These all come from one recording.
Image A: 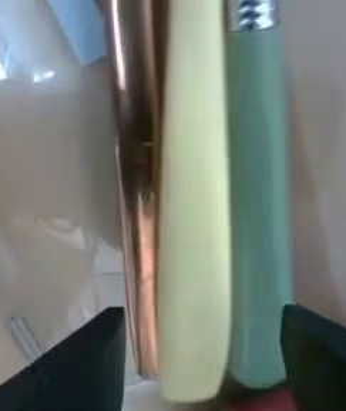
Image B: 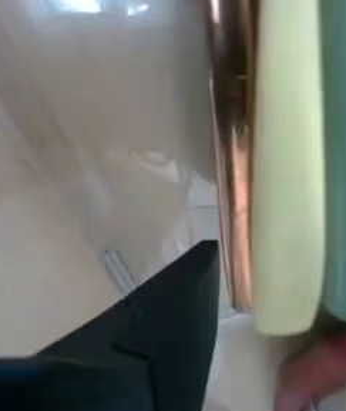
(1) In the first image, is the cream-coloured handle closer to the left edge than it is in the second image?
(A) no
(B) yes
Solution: (B) yes
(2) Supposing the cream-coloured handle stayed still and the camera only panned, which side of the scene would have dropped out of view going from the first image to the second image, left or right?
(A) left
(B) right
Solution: (B) right
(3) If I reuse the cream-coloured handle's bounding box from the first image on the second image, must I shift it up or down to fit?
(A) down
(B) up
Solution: (B) up
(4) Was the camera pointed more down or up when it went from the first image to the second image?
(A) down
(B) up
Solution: (A) down
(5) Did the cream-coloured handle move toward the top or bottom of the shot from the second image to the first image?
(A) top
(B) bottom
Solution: (B) bottom
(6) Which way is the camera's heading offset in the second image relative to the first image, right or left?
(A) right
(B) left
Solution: (B) left
